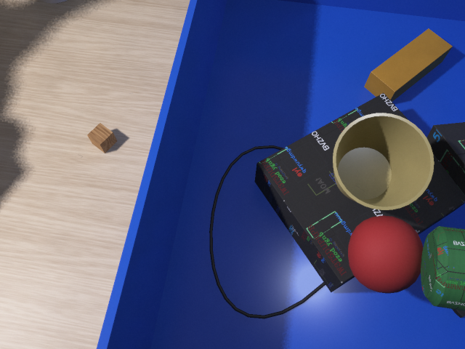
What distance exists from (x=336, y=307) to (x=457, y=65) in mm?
397

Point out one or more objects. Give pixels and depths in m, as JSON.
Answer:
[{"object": "block", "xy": [102, 137], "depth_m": 0.543}]

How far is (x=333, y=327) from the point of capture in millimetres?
466

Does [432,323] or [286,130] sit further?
[286,130]

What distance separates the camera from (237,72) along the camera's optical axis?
2.006 feet

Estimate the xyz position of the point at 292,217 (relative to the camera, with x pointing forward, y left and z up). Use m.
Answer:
(0.466, -0.066, -0.047)

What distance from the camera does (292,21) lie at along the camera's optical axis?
2.139 feet

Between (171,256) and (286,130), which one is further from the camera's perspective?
(286,130)

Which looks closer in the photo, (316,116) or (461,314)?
(461,314)

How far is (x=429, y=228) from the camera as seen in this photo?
0.513m

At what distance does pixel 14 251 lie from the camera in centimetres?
50.5

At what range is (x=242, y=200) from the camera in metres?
0.529

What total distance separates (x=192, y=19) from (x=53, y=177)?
10.72 inches

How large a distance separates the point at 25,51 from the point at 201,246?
15.80 inches

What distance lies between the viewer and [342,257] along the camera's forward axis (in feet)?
1.440

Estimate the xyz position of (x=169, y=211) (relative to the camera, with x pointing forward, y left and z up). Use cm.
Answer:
(45.6, 6.7, -4.0)

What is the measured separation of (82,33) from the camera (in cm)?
64.6

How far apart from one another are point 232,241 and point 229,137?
14.2cm
